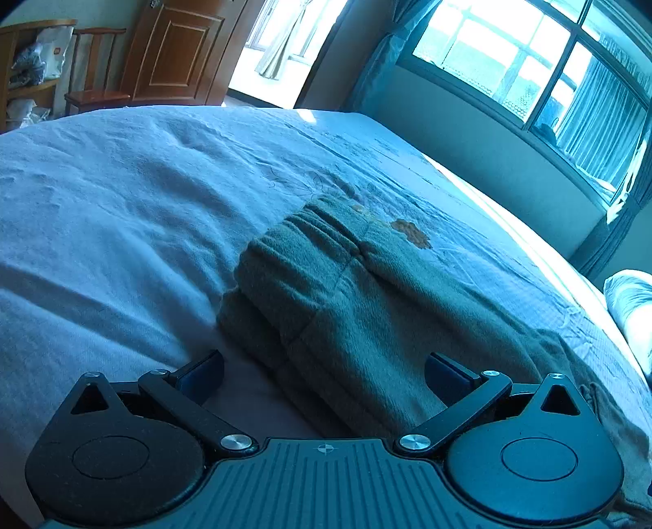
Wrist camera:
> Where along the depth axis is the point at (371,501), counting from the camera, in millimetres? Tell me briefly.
The depth of the point at (371,501) is 45 millimetres.
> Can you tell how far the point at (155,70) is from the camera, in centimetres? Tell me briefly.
In camera coordinates, the point at (155,70) has a depth of 128.9 centimetres.
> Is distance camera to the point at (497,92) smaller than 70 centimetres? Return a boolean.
false
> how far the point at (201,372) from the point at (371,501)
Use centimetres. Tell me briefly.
The 3D distance between the point at (201,372) and the point at (371,501) comes to 8.5 centimetres.
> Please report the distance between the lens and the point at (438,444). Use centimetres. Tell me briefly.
The point at (438,444) has a depth from the camera of 6.1 centimetres.
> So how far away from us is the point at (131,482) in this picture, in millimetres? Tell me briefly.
The point at (131,482) lies at roughly 41 millimetres from the camera.
